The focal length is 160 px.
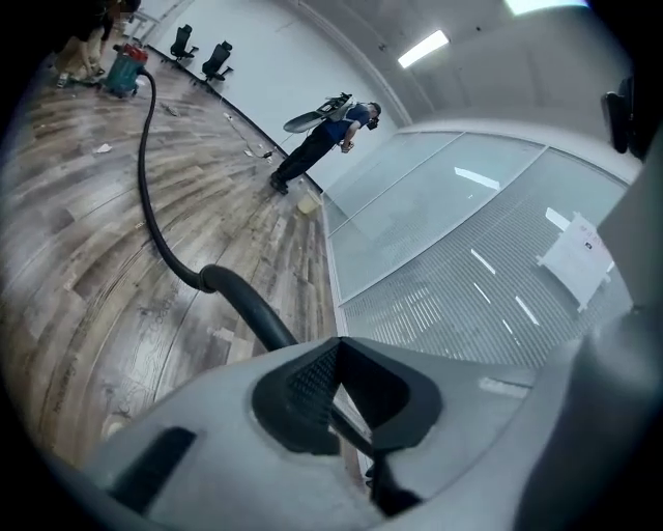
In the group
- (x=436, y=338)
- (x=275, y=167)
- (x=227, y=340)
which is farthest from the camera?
(x=275, y=167)

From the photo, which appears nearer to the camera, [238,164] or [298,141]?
[238,164]

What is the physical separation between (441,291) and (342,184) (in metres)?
2.964

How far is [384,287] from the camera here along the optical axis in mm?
1072

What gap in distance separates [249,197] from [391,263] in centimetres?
127.2

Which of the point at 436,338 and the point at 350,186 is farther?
the point at 350,186

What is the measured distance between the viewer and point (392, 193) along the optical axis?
164.5cm

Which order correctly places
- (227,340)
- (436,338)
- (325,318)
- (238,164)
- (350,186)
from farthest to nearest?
(350,186) > (238,164) > (325,318) > (436,338) > (227,340)

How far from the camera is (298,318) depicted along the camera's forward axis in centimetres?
86.7

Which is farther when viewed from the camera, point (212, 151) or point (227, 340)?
point (212, 151)

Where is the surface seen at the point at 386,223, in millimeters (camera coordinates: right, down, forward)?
(467, -369, 1426)

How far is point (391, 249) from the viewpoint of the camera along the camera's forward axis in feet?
3.988

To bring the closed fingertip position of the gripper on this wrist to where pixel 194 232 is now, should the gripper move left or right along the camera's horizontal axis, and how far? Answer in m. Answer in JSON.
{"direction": "left", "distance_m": 0.700}

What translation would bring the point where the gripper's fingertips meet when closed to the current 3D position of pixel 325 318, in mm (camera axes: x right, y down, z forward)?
(-89, 344, 962)

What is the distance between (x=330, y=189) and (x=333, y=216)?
1.417 metres

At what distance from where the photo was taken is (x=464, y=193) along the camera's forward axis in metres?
0.968

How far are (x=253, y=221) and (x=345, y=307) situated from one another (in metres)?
0.960

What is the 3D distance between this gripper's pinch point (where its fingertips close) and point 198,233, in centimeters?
88.0

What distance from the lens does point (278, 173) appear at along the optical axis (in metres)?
1.806

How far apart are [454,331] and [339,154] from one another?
3956 millimetres

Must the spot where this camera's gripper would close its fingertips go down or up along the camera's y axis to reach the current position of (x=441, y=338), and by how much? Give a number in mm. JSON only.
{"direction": "down", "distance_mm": 327}

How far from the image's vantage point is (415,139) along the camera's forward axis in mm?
2088

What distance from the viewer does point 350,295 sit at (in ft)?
4.077

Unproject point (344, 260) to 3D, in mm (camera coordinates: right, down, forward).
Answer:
(71, -18, 1559)

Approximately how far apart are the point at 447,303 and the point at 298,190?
2.573 metres

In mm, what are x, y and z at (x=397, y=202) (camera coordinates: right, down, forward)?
(609, -609, 1490)

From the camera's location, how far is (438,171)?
1.305m
